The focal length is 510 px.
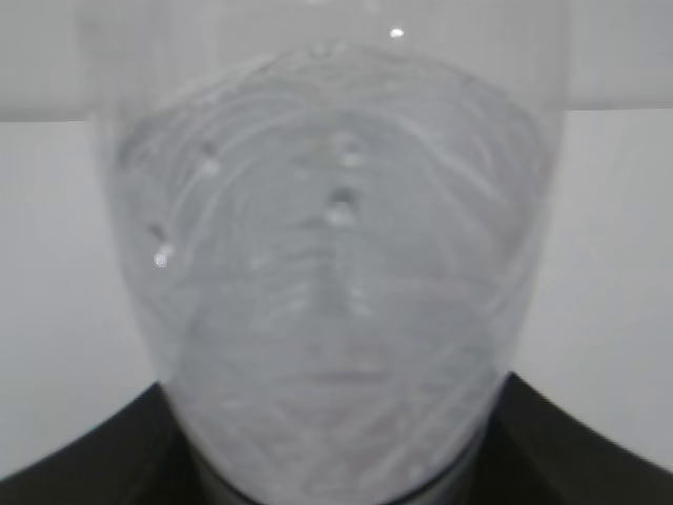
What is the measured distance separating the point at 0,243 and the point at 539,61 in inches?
14.62

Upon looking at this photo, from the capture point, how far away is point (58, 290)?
11.00 inches

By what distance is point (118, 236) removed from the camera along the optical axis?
306 millimetres

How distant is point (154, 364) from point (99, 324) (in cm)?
4.1

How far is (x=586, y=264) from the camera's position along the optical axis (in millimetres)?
279

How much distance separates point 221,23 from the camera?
341 millimetres

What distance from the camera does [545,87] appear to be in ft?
1.230

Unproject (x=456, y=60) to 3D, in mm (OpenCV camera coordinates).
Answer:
(81, -118, 355)

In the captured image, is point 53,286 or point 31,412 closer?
point 31,412

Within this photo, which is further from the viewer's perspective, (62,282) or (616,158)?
(616,158)

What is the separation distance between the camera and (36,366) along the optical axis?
0.243 m

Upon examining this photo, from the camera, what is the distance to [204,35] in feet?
1.123

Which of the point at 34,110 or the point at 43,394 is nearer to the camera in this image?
the point at 43,394

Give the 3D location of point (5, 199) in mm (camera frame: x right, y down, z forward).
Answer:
(-220, -23, 344)

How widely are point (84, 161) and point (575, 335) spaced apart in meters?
0.338

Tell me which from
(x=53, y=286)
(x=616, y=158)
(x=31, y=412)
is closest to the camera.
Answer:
(x=31, y=412)

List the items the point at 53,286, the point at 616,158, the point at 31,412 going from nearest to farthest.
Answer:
the point at 31,412
the point at 53,286
the point at 616,158

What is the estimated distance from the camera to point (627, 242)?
0.955 ft

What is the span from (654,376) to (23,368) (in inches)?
11.15

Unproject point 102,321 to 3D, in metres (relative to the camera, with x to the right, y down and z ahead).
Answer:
(-0.119, 0.044, 0.262)

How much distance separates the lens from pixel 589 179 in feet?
1.108

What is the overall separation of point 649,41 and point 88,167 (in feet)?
1.353

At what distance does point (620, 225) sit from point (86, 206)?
329 mm
